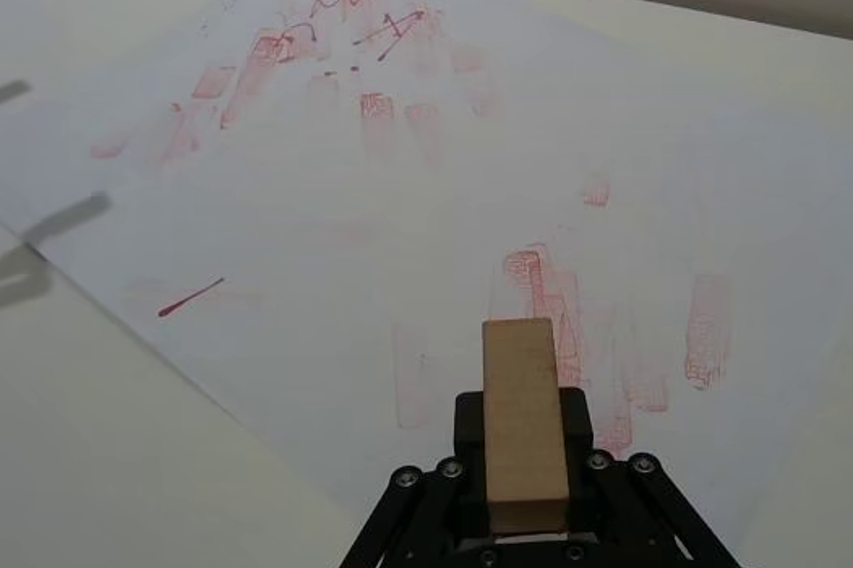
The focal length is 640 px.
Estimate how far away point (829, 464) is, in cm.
17.5
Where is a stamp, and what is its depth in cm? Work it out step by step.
Position in the image: (519, 413)
Endpoints: (484, 428), (563, 424)
Span in pixels = √((563 − 484)² + (428 − 424)²) = 79 px
Physical span ≈ 1.8 cm
Depth = focal length × physical span / span in pixels = 640 × 1.8 / 79 = 14.6 cm
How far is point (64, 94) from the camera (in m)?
0.241
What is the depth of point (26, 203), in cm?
21.7
